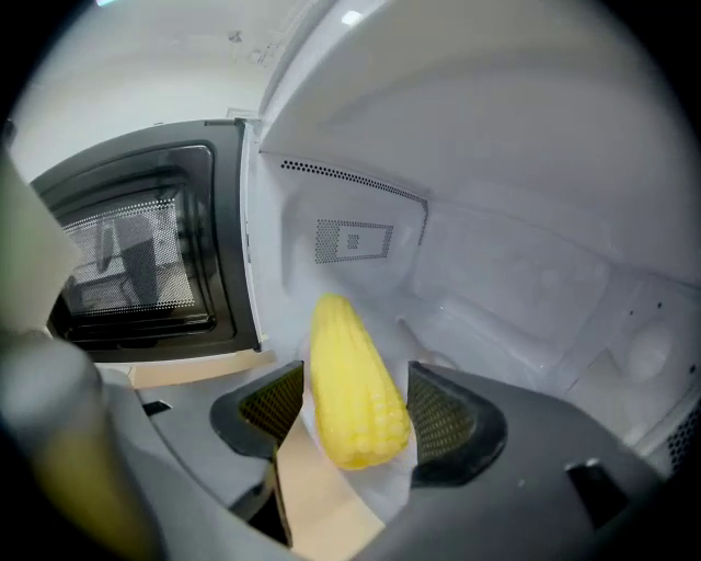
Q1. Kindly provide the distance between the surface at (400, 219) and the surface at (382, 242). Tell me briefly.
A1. approx 4.5 centimetres

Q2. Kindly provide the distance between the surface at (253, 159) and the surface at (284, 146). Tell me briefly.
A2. approx 2.5 centimetres

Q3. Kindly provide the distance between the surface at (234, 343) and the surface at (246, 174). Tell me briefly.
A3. approx 17.3 centimetres

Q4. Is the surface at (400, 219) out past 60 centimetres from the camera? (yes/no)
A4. no

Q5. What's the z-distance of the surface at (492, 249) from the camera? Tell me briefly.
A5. Approximately 20.6 centimetres.

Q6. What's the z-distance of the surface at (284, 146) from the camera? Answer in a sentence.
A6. I'd say 9.5 centimetres.

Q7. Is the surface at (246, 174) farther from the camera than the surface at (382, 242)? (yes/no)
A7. no

